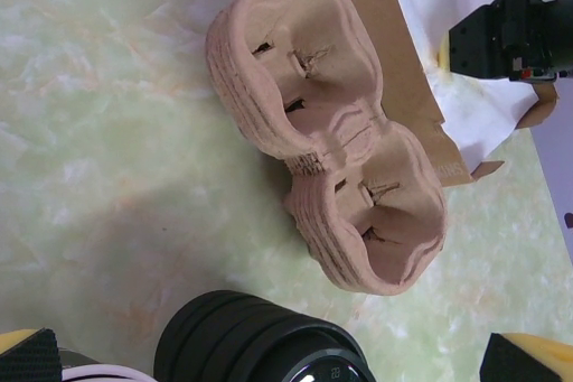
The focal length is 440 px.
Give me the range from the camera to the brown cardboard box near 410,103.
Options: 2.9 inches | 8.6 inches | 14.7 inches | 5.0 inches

14.7 inches

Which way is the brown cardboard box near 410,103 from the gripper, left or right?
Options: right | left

right

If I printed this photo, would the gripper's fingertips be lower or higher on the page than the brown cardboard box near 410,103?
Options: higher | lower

lower

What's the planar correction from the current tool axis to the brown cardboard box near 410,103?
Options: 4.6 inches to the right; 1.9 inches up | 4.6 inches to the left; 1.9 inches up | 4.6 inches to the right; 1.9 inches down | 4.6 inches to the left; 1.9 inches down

4.6 inches to the right; 1.9 inches down

